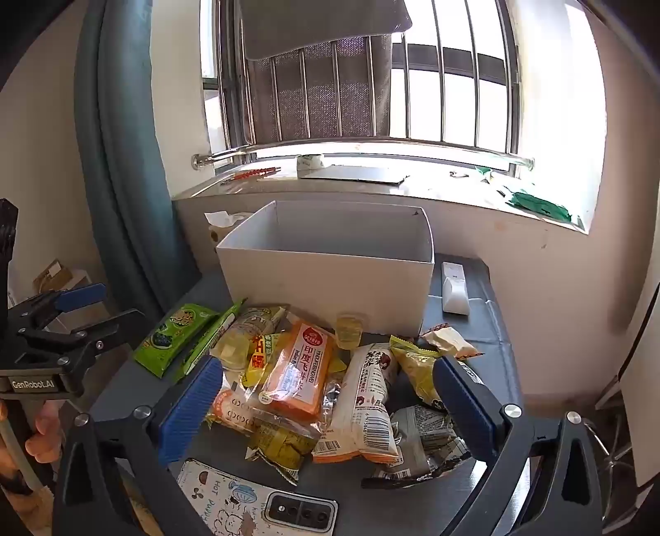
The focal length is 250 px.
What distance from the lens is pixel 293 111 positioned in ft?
2.71

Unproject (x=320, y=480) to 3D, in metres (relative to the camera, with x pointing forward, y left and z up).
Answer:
(0.189, 0.004, -0.186)

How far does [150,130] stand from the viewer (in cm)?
48.7

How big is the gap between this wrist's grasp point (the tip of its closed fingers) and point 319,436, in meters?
0.13

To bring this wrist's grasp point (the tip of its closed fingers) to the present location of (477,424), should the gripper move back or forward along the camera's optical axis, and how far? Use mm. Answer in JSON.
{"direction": "back", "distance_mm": 65}

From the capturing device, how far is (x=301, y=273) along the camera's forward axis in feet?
1.03

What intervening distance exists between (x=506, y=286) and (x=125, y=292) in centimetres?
119.2

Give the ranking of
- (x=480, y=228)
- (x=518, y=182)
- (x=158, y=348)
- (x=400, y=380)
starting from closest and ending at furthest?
(x=400, y=380) < (x=158, y=348) < (x=480, y=228) < (x=518, y=182)

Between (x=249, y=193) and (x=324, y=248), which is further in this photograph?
(x=249, y=193)

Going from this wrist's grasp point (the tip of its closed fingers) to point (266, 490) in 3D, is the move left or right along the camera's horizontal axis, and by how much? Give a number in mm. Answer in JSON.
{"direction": "left", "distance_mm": 55}

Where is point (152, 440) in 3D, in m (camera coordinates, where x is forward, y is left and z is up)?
(0.052, 0.052, -0.047)

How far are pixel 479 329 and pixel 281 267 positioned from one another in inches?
11.88

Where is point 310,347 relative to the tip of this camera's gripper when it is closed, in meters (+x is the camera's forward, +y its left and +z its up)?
(0.159, 0.018, -0.035)

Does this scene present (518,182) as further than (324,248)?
Yes

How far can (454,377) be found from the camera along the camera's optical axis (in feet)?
0.28

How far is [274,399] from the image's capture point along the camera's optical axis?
0.697 ft

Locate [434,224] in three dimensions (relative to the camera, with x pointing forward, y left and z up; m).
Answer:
(0.492, -0.232, 0.129)

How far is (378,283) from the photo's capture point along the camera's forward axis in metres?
0.29

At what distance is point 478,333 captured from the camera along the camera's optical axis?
322mm

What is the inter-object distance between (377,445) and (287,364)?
0.412 ft

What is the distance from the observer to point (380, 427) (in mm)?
178

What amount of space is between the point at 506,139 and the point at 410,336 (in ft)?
2.82

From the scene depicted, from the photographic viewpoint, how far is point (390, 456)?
160mm

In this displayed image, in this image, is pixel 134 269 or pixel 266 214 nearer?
pixel 266 214

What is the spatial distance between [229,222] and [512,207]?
65.0 cm

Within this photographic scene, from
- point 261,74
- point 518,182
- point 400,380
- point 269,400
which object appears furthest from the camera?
point 261,74

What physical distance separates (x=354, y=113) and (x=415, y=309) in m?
0.81
